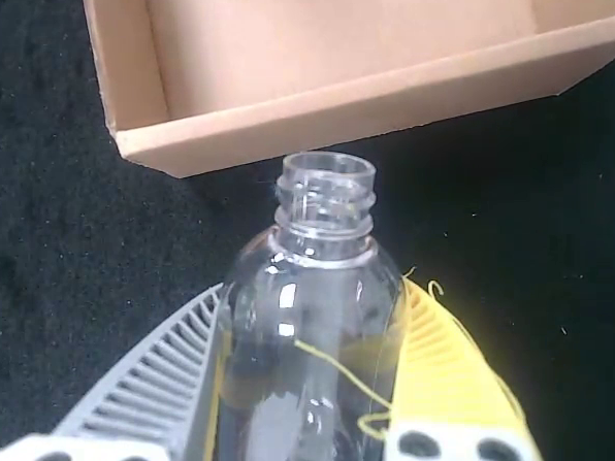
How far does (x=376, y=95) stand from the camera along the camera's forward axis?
138 mm

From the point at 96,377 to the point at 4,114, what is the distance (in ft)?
0.40

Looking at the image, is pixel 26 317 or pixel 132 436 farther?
pixel 26 317

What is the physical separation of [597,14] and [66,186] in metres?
0.21

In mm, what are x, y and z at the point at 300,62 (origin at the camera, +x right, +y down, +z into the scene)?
(-3, -71, 198)

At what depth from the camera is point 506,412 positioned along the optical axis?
8.5cm

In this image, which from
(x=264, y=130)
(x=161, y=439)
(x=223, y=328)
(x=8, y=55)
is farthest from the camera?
(x=8, y=55)

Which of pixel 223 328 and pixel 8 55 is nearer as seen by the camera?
pixel 223 328

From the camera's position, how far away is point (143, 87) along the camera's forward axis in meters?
0.18

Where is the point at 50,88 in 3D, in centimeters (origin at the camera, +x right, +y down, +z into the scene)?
(-11.3, -6.2, 20.6)

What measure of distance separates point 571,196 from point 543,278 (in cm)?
3.4

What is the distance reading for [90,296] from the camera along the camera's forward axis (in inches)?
7.75

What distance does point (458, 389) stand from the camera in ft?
0.29

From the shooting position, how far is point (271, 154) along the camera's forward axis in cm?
18.8

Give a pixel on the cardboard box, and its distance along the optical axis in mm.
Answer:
[348, 100], 139 mm

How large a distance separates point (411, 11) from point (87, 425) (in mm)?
186

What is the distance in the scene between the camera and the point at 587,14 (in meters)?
0.16

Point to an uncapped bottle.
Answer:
(322, 254)

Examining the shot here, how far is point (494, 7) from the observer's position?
0.19 metres
